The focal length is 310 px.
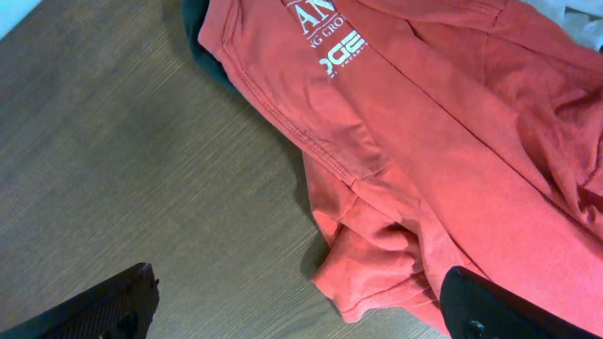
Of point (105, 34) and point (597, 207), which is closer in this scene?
point (597, 207)

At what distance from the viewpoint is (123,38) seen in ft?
1.013

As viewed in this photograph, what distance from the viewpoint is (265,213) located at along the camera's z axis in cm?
29.9

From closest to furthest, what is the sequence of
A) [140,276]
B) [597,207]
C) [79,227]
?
[140,276] < [597,207] < [79,227]

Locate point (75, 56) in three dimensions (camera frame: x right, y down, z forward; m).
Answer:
(-0.229, -0.115, 0.311)

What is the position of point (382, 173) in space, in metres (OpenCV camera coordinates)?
(0.067, 0.004, 0.246)

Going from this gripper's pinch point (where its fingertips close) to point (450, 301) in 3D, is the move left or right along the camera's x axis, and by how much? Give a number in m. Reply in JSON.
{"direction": "right", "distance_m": 0.045}

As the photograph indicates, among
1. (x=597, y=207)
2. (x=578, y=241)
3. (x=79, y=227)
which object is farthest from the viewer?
(x=79, y=227)

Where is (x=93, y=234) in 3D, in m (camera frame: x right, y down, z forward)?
(-0.208, 0.068, 0.307)

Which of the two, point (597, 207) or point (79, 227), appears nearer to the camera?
point (597, 207)

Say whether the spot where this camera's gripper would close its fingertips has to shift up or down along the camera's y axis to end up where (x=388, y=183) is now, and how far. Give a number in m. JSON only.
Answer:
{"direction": "up", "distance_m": 0.023}

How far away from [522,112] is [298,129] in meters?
0.180

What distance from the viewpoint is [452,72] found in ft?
0.805

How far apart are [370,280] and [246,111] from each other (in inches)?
7.70

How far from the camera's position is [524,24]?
0.846ft

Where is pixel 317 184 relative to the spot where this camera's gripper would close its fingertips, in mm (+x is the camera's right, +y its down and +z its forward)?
(16, -21, 166)

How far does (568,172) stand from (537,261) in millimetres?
76

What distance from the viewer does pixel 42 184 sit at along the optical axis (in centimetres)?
31.1

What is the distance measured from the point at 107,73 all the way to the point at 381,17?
0.272m

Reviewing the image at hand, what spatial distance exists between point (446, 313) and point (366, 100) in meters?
0.186

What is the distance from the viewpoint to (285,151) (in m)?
0.298

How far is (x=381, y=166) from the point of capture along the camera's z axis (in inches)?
9.72

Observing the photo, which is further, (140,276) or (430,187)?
(430,187)

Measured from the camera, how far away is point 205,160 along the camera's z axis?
0.302 metres

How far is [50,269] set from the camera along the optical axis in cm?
31.0

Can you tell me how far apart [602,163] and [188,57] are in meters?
0.372

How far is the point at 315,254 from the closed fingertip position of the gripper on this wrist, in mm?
208
